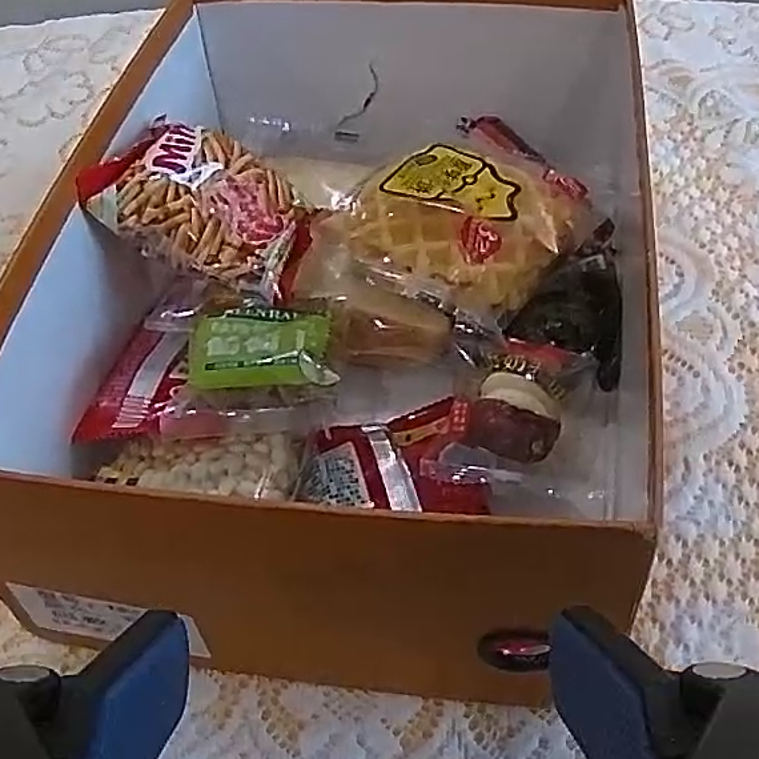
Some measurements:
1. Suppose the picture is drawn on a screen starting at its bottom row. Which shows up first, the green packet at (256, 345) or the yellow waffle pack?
the green packet
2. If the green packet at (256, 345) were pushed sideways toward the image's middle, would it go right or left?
right
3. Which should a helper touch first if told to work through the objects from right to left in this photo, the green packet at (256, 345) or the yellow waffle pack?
the yellow waffle pack
